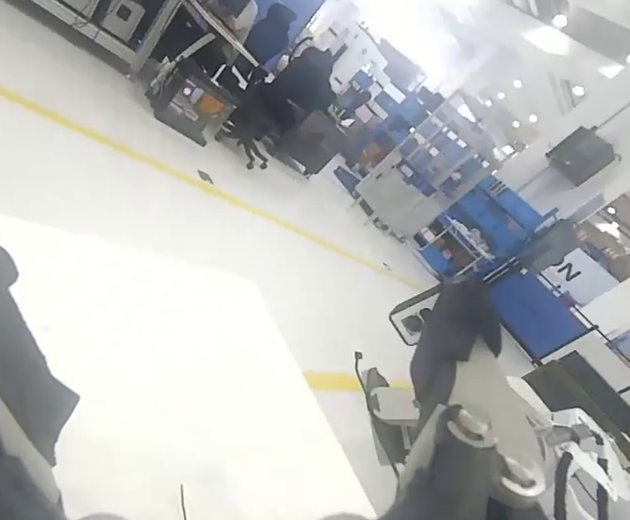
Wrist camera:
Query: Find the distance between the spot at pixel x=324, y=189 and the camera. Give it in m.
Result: From the lens, the spot at pixel x=324, y=189 is about 5.32 metres away.
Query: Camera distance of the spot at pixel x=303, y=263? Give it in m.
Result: The z-distance from the camera to the spot at pixel x=303, y=263 is 3.16 metres.
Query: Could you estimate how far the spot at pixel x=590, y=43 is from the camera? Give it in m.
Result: The spot at pixel x=590, y=43 lies at roughly 7.08 metres from the camera.
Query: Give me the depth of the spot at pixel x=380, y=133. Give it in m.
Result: Looking through the camera, the spot at pixel x=380, y=133 is about 6.60 metres away.
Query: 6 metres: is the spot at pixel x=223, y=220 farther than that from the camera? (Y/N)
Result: N.
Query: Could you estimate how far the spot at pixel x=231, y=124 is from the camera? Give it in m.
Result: The spot at pixel x=231, y=124 is at a depth of 3.79 metres.
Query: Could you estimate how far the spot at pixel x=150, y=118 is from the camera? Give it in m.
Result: The spot at pixel x=150, y=118 sits 2.84 metres from the camera.
